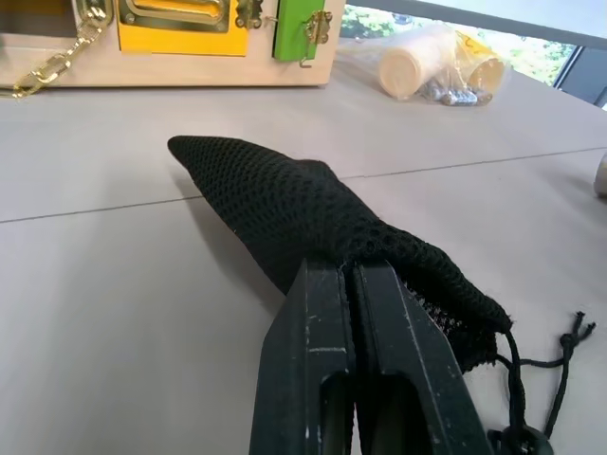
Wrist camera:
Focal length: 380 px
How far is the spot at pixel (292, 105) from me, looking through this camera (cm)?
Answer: Around 33.1 centimetres
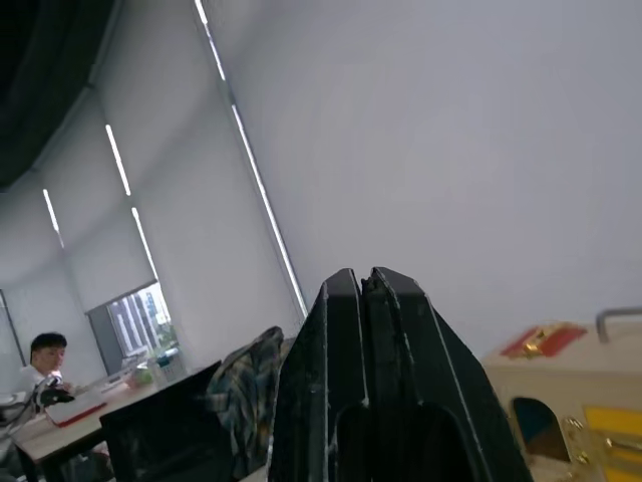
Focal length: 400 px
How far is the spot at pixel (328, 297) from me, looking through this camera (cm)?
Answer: Around 7.8 centimetres
